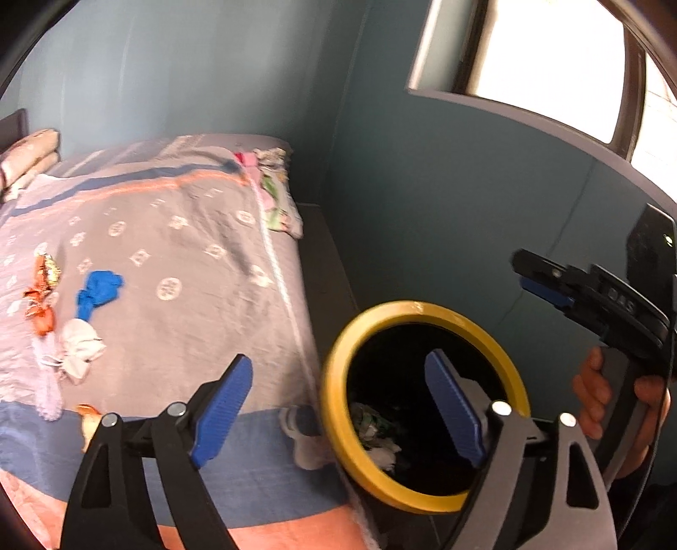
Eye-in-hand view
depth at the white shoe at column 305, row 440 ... 24.3 cm
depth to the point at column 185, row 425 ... 6.6 cm
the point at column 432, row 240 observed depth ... 64.1 cm
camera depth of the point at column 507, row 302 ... 41.5 cm
